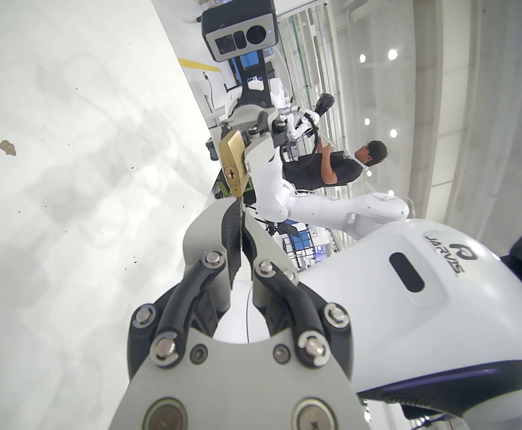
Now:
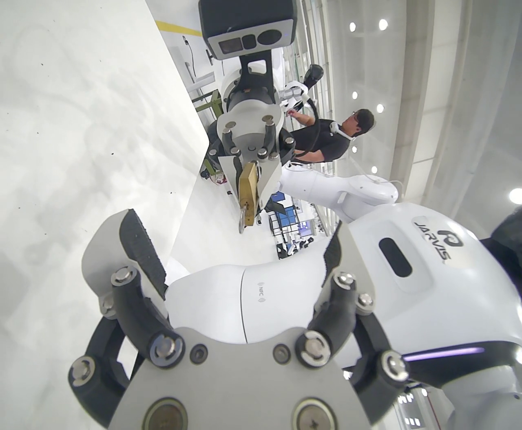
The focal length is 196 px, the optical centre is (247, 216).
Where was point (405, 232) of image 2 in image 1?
[415, 246]
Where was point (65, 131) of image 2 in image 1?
[92, 145]
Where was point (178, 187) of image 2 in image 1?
[190, 202]
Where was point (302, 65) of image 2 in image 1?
[314, 95]
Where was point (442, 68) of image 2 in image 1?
[454, 92]
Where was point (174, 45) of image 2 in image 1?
[194, 80]
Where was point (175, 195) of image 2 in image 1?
[187, 208]
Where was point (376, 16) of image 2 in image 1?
[385, 47]
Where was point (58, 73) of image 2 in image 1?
[89, 96]
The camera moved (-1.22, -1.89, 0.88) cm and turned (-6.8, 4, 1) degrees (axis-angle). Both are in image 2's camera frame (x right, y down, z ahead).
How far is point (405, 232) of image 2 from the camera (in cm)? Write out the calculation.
Match in image 1: (415, 246)
Lens distortion: too large to triangulate
Depth ≈ 29.2 cm
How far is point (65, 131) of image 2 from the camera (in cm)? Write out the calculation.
Match in image 1: (92, 145)
Lens distortion: too large to triangulate
Depth ≈ 20.0 cm
